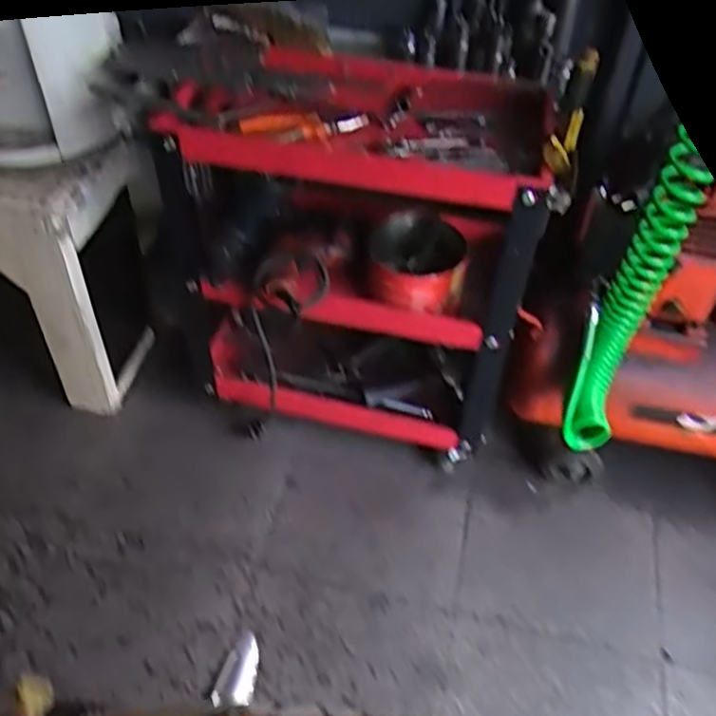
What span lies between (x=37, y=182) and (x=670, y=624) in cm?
106.7

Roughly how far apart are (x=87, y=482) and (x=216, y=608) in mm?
309

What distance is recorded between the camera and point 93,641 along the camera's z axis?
1.05 metres

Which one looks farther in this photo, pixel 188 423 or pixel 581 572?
pixel 188 423

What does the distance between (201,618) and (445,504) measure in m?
0.41

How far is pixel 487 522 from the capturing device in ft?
3.87

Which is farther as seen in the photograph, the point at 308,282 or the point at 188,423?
the point at 188,423

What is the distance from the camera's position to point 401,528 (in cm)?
117.2

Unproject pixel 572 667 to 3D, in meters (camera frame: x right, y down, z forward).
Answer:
(0.296, 0.427, 1.025)

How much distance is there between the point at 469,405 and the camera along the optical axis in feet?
3.83

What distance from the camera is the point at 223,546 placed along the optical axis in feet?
3.85

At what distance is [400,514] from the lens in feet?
3.88

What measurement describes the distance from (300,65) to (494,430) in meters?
0.63

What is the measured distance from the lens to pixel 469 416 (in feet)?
3.87

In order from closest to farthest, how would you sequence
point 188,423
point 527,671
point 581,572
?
point 527,671 → point 581,572 → point 188,423

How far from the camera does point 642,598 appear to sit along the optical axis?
3.573 feet

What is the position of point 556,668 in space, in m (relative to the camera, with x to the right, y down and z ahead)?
(0.273, 0.428, 1.021)

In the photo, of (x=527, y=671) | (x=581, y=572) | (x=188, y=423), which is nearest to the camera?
(x=527, y=671)

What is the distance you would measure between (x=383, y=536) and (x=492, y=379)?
0.30 meters

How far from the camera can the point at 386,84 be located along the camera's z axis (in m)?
1.01

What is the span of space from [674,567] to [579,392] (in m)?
0.37

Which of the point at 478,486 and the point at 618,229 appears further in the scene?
the point at 478,486

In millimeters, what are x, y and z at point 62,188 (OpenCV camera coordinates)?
(-411, -236, 1032)
